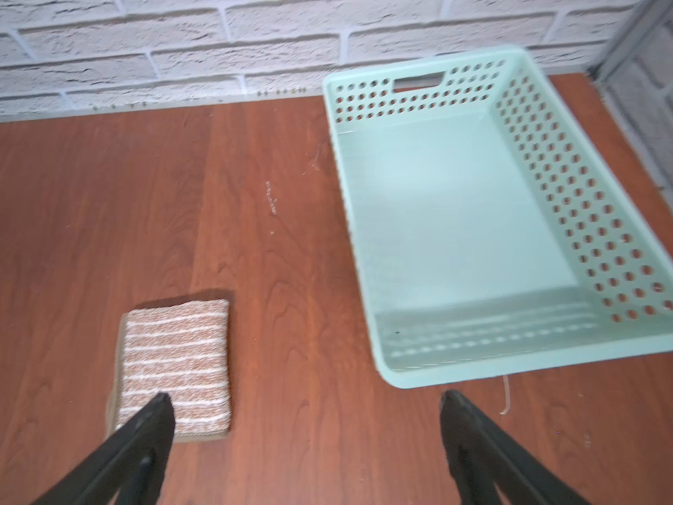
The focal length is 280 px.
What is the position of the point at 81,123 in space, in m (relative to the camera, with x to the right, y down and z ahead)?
(-0.458, -0.216, 0.471)

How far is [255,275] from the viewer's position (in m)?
0.351

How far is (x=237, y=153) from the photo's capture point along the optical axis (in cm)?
43.4

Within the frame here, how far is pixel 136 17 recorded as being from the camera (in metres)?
0.364

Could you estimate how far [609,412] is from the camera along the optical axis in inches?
11.47

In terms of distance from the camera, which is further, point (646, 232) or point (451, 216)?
point (451, 216)

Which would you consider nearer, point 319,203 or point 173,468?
point 173,468

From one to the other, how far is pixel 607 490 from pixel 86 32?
76.4 cm

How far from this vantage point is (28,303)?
1.107 ft

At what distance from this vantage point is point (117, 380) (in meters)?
0.297

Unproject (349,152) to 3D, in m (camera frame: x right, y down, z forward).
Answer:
(0.017, -0.137, 0.421)

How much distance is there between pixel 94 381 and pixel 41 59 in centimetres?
44.3

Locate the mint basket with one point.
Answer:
(554,358)

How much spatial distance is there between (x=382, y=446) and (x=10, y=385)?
0.421m

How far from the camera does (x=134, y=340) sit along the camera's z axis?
0.314 metres

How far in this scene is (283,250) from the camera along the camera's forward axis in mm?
364

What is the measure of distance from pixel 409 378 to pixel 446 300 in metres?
0.133

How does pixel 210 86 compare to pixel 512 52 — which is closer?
pixel 512 52
